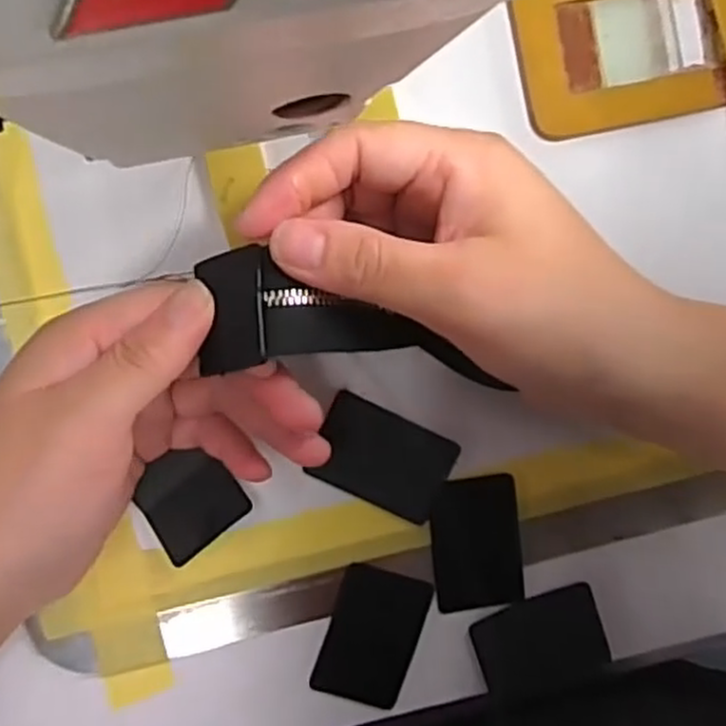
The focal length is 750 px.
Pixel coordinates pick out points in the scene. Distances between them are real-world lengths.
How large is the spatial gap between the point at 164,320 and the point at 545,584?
0.185 meters

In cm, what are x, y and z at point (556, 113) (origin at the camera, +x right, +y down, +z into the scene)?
(7.4, -9.5, 28.7)

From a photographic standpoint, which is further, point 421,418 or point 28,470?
point 421,418

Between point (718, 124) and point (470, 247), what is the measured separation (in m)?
0.159

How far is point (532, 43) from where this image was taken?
284 mm

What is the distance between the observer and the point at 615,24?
0.951 ft

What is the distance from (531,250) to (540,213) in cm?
1.2

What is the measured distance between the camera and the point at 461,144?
21.0 centimetres

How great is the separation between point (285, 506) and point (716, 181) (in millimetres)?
213

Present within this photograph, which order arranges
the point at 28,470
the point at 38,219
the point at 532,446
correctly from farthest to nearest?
1. the point at 532,446
2. the point at 38,219
3. the point at 28,470

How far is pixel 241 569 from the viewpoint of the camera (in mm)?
283

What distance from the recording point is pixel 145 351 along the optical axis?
0.693ft

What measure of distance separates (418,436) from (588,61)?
0.159 meters

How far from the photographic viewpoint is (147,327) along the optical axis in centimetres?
21.5

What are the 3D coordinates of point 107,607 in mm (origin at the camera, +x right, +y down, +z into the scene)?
(-96, 92, 281)

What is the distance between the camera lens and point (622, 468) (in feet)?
0.978

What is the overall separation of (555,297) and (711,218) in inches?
5.41

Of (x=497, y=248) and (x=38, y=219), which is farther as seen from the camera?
(x=38, y=219)

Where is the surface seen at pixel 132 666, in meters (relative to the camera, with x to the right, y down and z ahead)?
(-0.086, 0.114, 0.281)

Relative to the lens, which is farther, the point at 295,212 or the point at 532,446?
the point at 532,446

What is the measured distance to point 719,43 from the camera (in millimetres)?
285

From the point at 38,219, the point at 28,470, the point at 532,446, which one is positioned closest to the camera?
the point at 28,470

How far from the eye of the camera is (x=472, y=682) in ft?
0.967
